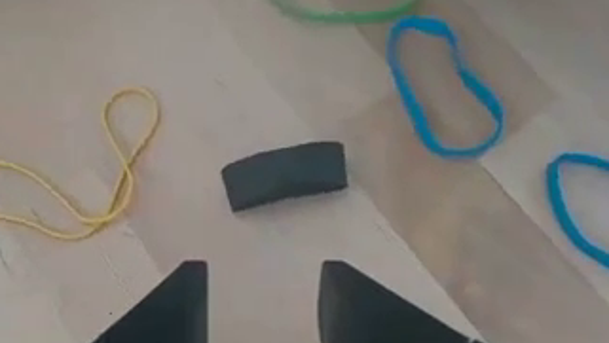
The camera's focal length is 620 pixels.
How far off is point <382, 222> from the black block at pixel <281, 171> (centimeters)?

about 4.9 cm

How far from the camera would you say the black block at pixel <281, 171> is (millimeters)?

about 264 mm

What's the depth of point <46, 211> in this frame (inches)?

about 10.8 in

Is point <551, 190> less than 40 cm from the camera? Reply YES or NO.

YES

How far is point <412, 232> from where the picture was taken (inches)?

about 10.7 in

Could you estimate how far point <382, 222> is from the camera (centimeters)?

about 27.3 cm

